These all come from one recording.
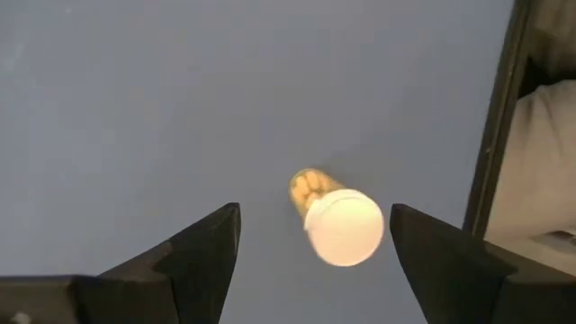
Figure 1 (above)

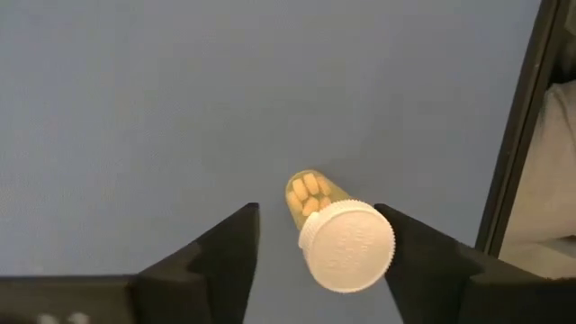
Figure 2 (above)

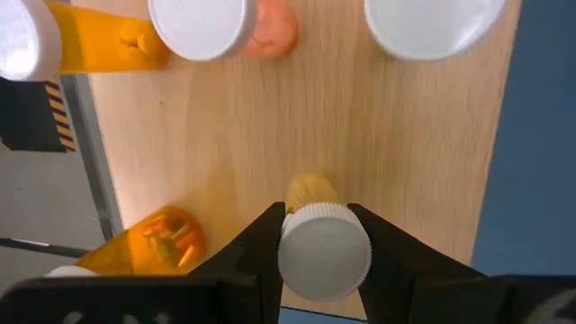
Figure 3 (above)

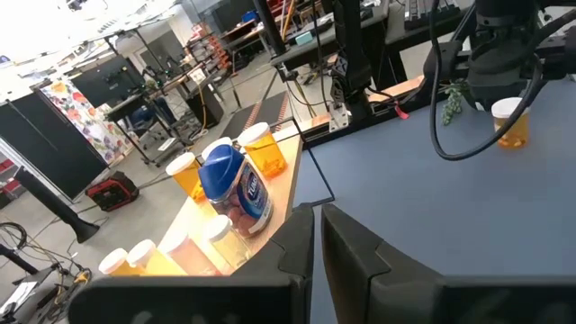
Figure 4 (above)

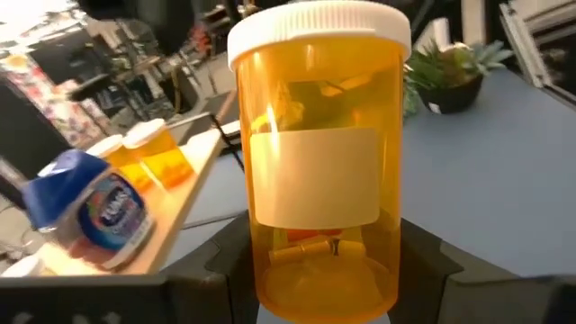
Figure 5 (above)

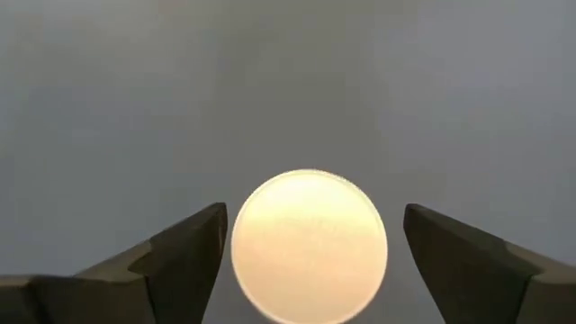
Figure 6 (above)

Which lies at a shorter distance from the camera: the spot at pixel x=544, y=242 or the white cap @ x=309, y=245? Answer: The spot at pixel x=544, y=242 and the white cap @ x=309, y=245 differ in depth, and the closer of them is the white cap @ x=309, y=245.
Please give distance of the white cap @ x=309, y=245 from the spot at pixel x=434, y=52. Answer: The distance separating the white cap @ x=309, y=245 and the spot at pixel x=434, y=52 is roughly 15.9 cm.
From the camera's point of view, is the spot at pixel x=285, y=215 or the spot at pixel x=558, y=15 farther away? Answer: From the camera's viewpoint, the farther of the spot at pixel x=558, y=15 and the spot at pixel x=285, y=215 is the spot at pixel x=558, y=15.
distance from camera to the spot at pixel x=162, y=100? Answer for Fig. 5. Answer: The spot at pixel x=162, y=100 has a depth from the camera of 406.9 cm.
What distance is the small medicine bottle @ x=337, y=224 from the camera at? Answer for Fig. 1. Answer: The camera's distance to the small medicine bottle @ x=337, y=224 comes out to 10.5 cm.
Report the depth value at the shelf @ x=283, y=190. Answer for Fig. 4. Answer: From where the picture was taken, the shelf @ x=283, y=190 is about 36.5 cm away.
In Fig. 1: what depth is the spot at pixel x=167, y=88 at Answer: The scene depth at the spot at pixel x=167, y=88 is 14.1 cm.
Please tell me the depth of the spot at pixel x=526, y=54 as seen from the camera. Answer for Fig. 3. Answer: As far as I can tell, the spot at pixel x=526, y=54 is 11.3 cm from the camera.
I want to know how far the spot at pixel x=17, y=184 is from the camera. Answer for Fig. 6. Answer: Along the camera's viewing axis, the spot at pixel x=17, y=184 is 16.9 cm out.
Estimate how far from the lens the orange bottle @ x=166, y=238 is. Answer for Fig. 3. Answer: The scene depth at the orange bottle @ x=166, y=238 is 15.3 cm.
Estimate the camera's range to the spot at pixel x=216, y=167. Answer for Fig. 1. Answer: The spot at pixel x=216, y=167 appears at a camera distance of 15.2 cm.
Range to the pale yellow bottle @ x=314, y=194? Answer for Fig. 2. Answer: Relative to the camera, the pale yellow bottle @ x=314, y=194 sits at a depth of 12.4 cm.
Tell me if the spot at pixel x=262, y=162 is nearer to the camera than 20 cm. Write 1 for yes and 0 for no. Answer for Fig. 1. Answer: 1
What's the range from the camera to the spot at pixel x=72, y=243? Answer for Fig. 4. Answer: Seen from the camera, the spot at pixel x=72, y=243 lies at a depth of 327.5 cm.
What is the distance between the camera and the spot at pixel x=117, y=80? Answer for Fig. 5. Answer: Measured from the camera, the spot at pixel x=117, y=80 is 354.4 cm away.
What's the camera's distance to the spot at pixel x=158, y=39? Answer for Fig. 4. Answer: The picture puts the spot at pixel x=158, y=39 at a depth of 412.8 cm.
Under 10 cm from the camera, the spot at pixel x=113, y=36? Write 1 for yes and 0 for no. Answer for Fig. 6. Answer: 0
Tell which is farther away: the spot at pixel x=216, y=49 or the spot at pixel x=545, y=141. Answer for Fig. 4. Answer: Of the spot at pixel x=216, y=49 and the spot at pixel x=545, y=141, the camera is farther from the spot at pixel x=216, y=49.
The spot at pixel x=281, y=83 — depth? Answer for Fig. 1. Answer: The spot at pixel x=281, y=83 lies at roughly 15.0 cm from the camera.
